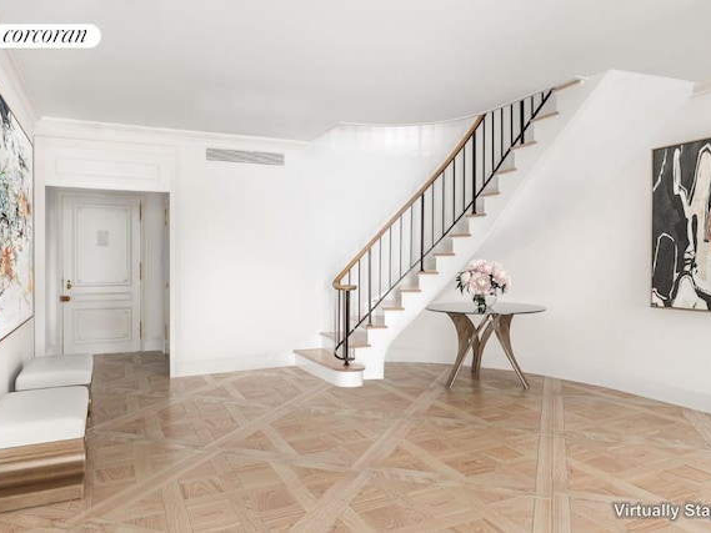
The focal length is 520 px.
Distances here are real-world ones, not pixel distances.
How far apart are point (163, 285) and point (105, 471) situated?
4441 millimetres

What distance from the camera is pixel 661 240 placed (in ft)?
15.4

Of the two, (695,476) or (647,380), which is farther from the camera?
(647,380)

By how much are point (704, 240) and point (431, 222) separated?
3137 mm

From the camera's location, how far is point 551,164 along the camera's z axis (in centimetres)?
483

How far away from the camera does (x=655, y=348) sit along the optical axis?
482 centimetres

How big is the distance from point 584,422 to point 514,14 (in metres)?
3.05

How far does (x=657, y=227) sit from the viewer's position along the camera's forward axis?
186 inches

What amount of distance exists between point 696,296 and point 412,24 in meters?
3.31

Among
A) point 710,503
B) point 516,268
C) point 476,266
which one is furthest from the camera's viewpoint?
point 516,268

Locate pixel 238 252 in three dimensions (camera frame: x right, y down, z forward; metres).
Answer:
(-1.37, -0.16, 6.15)

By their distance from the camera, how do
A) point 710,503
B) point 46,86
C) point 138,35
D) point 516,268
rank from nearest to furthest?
point 710,503
point 138,35
point 46,86
point 516,268

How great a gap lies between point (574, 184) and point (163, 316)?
563 centimetres

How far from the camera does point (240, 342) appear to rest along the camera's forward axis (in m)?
6.17

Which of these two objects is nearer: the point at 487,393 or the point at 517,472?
the point at 517,472

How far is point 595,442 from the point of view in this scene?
12.0 feet

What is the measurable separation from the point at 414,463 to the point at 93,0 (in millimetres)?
3299

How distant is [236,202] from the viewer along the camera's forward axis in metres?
6.14

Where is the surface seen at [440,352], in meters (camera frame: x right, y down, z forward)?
(1.09, 1.10, 6.67)

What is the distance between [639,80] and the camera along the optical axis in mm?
4251

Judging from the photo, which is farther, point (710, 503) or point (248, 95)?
point (248, 95)

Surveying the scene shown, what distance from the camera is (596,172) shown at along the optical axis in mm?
5071

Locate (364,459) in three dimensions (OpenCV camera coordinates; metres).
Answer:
(0.06, 1.24, 3.35)
